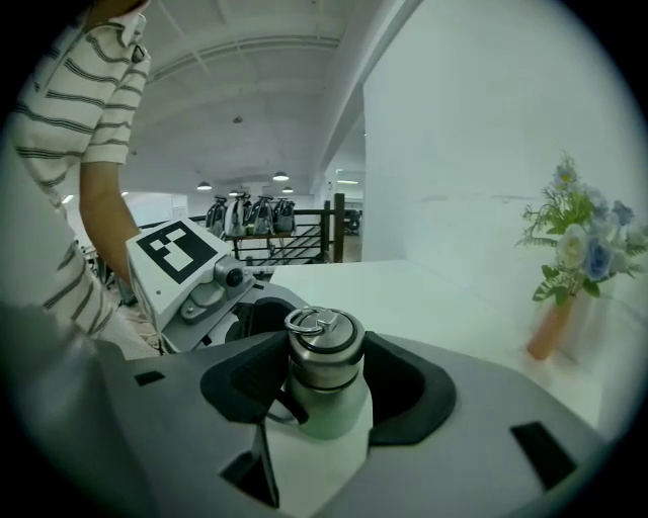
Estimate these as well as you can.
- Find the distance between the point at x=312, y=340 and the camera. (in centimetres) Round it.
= 8
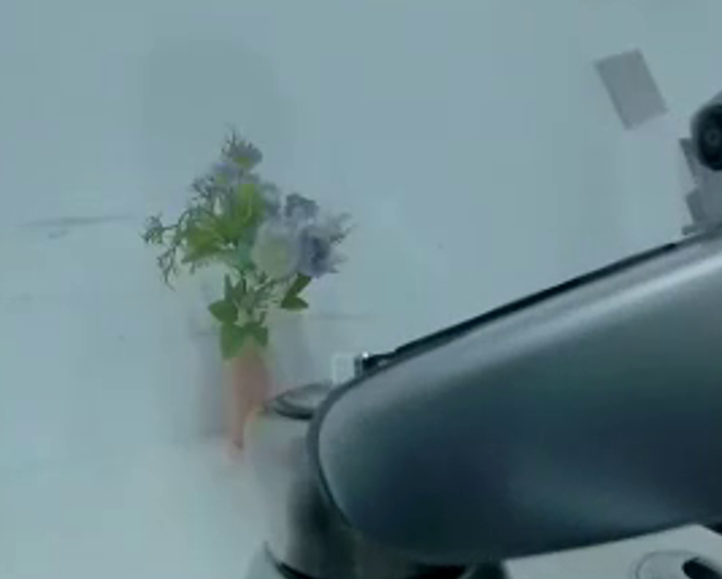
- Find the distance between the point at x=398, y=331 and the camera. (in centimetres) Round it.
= 67
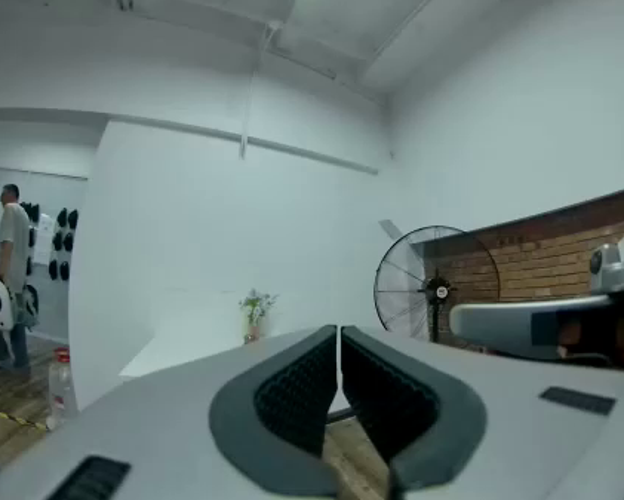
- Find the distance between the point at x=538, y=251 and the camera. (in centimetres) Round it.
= 104
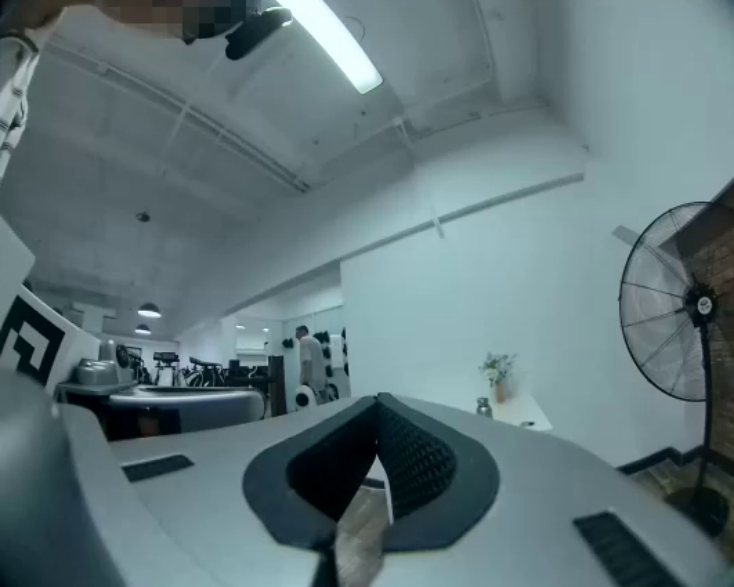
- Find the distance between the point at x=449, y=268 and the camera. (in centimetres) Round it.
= 154
